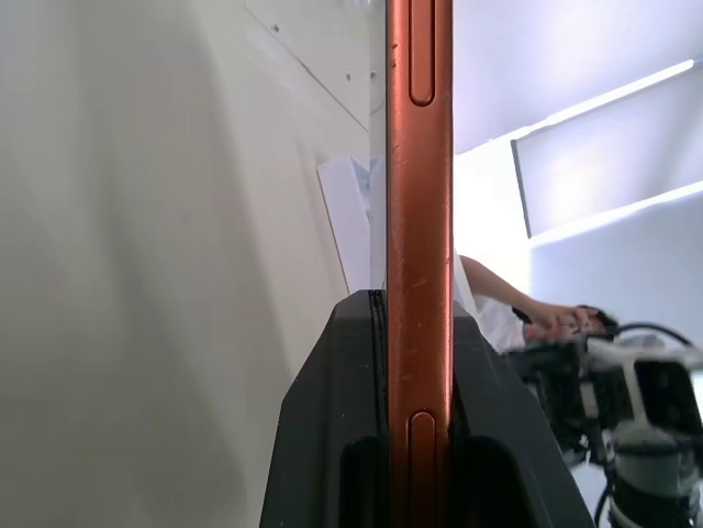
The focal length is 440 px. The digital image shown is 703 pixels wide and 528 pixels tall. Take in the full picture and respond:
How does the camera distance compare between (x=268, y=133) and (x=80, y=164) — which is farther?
(x=268, y=133)

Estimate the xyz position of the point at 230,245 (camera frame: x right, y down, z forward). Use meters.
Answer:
(-0.042, -0.007, 0.154)

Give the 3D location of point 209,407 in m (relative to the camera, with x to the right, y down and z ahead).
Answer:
(-0.039, 0.039, 0.119)

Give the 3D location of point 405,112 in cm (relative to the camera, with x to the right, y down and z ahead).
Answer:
(0.8, -2.2, 6.4)

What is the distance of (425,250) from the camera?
6.1 centimetres

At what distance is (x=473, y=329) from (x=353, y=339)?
0.021m

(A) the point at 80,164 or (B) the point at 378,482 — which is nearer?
(B) the point at 378,482

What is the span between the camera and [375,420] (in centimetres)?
5.9

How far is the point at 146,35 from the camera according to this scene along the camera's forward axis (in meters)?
0.151

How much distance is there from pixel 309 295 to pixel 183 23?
0.407ft

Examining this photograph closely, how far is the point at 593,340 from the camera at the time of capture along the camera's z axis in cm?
28.7

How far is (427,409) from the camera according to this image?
0.060 meters

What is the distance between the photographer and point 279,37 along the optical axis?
0.275m

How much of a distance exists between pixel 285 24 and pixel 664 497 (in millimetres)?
370

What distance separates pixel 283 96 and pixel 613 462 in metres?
0.288

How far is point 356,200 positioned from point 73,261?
0.697 feet

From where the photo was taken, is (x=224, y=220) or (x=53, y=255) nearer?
(x=53, y=255)

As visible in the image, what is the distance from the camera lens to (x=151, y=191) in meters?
0.126

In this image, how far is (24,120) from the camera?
98 mm

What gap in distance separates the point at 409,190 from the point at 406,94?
0.048 ft

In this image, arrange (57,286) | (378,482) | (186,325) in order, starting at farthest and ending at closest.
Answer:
(186,325), (57,286), (378,482)

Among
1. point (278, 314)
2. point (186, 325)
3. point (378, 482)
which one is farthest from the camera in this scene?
point (278, 314)

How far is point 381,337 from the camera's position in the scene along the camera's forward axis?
73mm
